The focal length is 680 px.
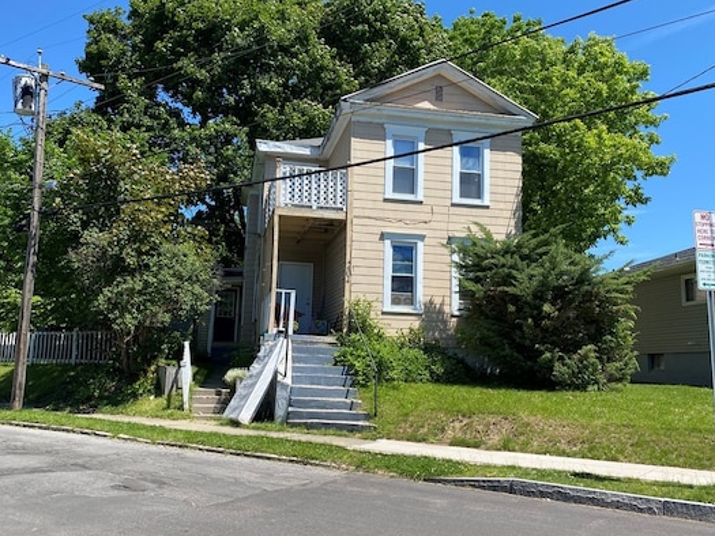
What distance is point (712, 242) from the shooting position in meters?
8.65

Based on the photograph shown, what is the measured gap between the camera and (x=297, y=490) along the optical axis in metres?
8.19

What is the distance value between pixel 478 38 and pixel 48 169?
18.1 m

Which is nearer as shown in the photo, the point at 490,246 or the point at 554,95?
the point at 490,246

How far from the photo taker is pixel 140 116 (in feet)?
94.7

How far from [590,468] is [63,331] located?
19002mm

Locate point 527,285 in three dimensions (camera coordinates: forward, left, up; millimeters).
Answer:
(15457, -3841, -383)

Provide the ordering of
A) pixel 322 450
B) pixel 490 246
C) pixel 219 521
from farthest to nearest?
pixel 490 246, pixel 322 450, pixel 219 521

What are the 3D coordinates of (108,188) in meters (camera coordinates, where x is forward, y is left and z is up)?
(18.13, 6.66, 2.13)

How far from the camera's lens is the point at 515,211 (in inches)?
760

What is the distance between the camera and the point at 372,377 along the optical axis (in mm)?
15335

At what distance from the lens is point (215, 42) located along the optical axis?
30.0 meters

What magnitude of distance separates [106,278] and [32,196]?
380 centimetres

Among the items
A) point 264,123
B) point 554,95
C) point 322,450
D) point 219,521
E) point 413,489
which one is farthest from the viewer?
point 264,123

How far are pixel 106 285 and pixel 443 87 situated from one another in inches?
414

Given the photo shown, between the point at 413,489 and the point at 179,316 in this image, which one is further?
the point at 179,316

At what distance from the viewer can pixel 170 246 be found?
17582 millimetres

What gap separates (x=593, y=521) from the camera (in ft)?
23.1

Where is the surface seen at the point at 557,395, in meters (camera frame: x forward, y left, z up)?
(14.23, -4.15, -2.64)

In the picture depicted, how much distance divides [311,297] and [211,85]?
1341 centimetres

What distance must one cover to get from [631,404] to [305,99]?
20.4m

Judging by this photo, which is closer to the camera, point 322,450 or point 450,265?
point 322,450

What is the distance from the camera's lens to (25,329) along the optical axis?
17.6 meters
